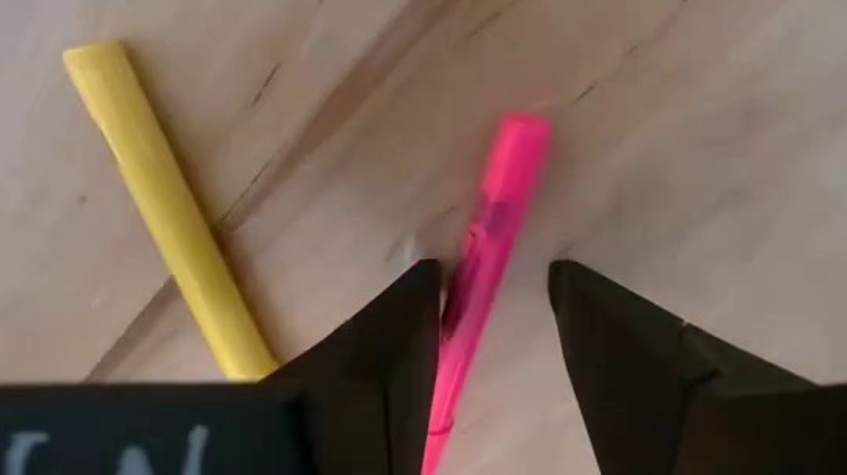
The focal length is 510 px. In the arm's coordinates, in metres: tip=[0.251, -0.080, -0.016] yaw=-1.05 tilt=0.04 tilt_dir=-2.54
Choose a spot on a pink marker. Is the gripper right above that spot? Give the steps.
Pink marker: pixel (502, 193)
Spot straight below the gripper: (502, 286)
Gap right in the image ≈ -0.002 m
Gap up in the image ≈ 0.024 m
Image right, in the arm's axes = (cos(yaw), sin(yaw)) = (cos(-1.05), sin(-1.05)) = (0.498, -0.867)
Image up, in the arm's axes = (-sin(yaw), cos(yaw)) = (0.867, 0.498)
Move = gap right * image right + gap up * image up = -0.002 * (0.498, -0.867) + 0.024 * (0.867, 0.498) = (0.020, 0.014) m
Goal = tip + move = (0.251, -0.080) + (0.020, 0.014) = (0.271, -0.066) m
Length of the move = sqrt(0.020^2 + 0.014^2) = 0.024 m
Lined up (within 0.02 m)? 0.024 >= 0.02, so no
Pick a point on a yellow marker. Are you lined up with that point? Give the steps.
Yellow marker: pixel (162, 201)
Spot straight below the gripper: (502, 286)
Gap right in the image ≈ -0.064 m
Gap up in the image ≈ 0.024 m
Image right, in the arm's axes = (cos(yaw), sin(yaw)) = (cos(-1.05), sin(-1.05)) = (0.498, -0.867)
Image up, in the arm's axes = (-sin(yaw), cos(yaw)) = (0.867, 0.498)
Move = gap right * image right + gap up * image up = -0.064 * (0.498, -0.867) + 0.024 * (0.867, 0.498) = (-0.011, 0.067) m
Goal = tip + move = (0.251, -0.080) + (-0.011, 0.067) = (0.240, -0.013) m
Length of the move = sqrt((-0.011)^2 + 0.067^2) = 0.068 m
Lined up (within 0.02 m)? 0.068 >= 0.02, so no
